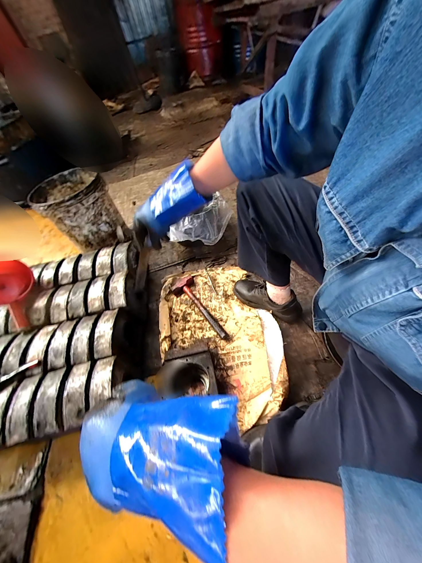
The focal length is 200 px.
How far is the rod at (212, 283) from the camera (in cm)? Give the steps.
Endpoints: (204, 267), (217, 296)
Physical size ≈ 13.4 cm
Apparent size = sqrt((217 - 204)^2 + (296 - 267)^2) = 32 px
Depth = focal length * physical size / apparent size = 200 * 13.4 / 32 = 83.8 cm
